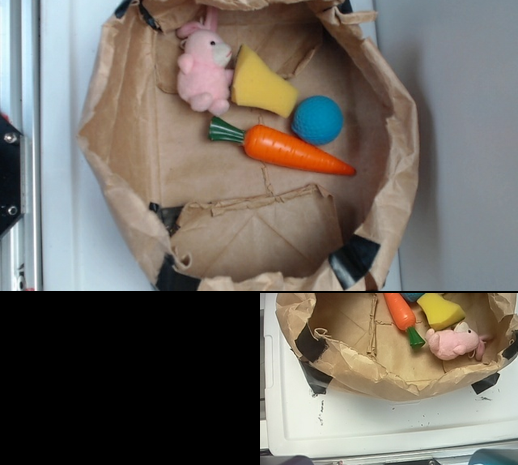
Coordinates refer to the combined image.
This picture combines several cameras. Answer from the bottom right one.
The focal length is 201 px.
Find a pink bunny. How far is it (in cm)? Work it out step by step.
Position in the image: (453, 344)
Edges: (455, 358), (455, 328)
Apparent size = 358 - 328 = 30 px
Real size ~ 3.9 cm
Distance from the camera = focal length * real size / apparent size = 201 * 3.9 / 30 = 26.1 cm
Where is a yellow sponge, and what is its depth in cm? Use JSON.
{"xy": [442, 310], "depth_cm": 25.5}
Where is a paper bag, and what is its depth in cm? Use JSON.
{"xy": [353, 367], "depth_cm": 16.8}
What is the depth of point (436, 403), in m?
0.274
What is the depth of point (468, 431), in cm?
26.8
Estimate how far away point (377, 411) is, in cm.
27.3
